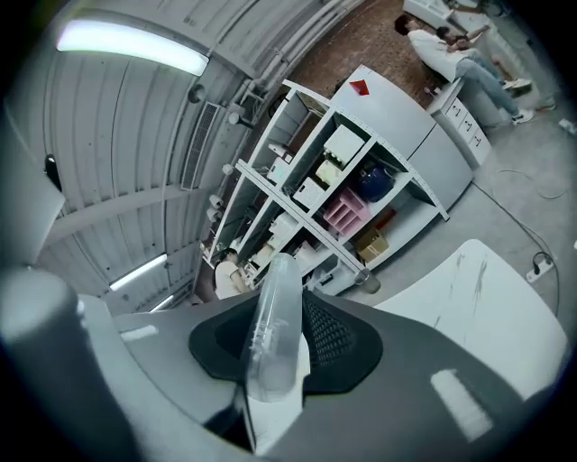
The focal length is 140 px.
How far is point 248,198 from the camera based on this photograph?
1970 mm

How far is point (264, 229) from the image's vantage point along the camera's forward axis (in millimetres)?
2318

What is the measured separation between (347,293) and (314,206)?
1.13 meters

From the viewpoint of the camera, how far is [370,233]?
56.04 inches

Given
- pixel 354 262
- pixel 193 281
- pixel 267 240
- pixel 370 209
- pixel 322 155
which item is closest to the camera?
pixel 370 209

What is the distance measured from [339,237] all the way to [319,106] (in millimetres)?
1601

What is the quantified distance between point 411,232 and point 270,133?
1652 millimetres

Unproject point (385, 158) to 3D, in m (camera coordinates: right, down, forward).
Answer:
(0.991, -0.710, 1.143)

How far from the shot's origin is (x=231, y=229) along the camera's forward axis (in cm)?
224.9

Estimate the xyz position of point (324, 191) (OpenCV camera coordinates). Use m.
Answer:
(0.327, -0.333, 1.231)

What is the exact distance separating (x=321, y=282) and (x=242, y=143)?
7.169 feet

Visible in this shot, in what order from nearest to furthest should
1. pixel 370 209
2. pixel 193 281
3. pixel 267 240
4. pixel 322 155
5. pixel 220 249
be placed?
pixel 370 209 → pixel 322 155 → pixel 220 249 → pixel 267 240 → pixel 193 281

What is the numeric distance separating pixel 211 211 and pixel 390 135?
236.5 cm

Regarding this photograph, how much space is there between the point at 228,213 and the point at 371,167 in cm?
172.6

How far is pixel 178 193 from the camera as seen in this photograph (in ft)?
5.52

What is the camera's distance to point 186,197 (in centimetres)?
212.3

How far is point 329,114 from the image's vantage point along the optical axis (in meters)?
0.92

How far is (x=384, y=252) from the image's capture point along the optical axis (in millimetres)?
1181

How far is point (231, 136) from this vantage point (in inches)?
64.56

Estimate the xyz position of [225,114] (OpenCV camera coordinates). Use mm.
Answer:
(-783, -1399, 1305)

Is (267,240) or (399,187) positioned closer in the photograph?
(399,187)

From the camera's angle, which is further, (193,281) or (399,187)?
(193,281)

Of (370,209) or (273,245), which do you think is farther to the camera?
(273,245)
